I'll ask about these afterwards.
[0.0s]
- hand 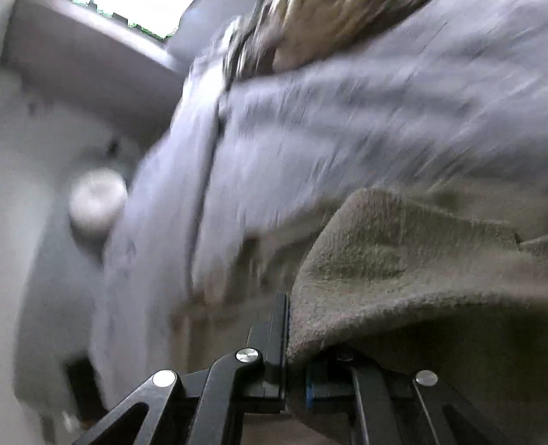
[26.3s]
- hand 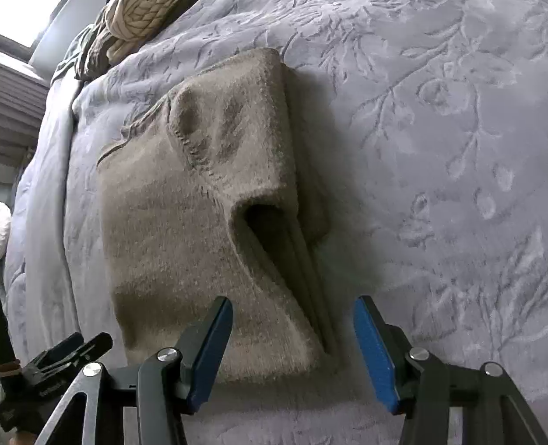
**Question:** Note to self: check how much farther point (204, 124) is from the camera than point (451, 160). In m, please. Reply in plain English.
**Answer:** From the viewpoint, point (204, 124) is farther than point (451, 160) by approximately 0.084 m.

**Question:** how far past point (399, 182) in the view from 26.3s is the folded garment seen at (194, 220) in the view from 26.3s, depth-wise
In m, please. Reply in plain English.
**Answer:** The folded garment seen at (194, 220) in the view from 26.3s is farther from the camera than point (399, 182) in the view from 26.3s by 0.055 m.

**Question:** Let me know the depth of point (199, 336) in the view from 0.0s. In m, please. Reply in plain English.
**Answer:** The depth at point (199, 336) in the view from 0.0s is 0.343 m.

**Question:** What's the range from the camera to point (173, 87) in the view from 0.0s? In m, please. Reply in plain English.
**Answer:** The distance from the camera to point (173, 87) in the view from 0.0s is 1.622 m.

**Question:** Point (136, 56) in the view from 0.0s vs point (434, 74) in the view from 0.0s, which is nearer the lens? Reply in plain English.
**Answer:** Checking point (136, 56) in the view from 0.0s against point (434, 74) in the view from 0.0s, the one with less depth is point (434, 74) in the view from 0.0s.

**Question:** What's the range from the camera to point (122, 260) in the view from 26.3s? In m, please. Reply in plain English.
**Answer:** The distance from the camera to point (122, 260) in the view from 26.3s is 0.235 m.

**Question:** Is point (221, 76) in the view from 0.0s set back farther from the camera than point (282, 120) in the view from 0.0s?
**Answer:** Yes

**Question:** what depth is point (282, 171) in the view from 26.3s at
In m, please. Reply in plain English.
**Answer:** The z-distance from the camera to point (282, 171) in the view from 26.3s is 0.158 m.

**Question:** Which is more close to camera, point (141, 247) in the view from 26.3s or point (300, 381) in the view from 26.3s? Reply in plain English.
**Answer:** Between point (141, 247) in the view from 26.3s and point (300, 381) in the view from 26.3s, the one that comes first in depth is point (300, 381) in the view from 26.3s.

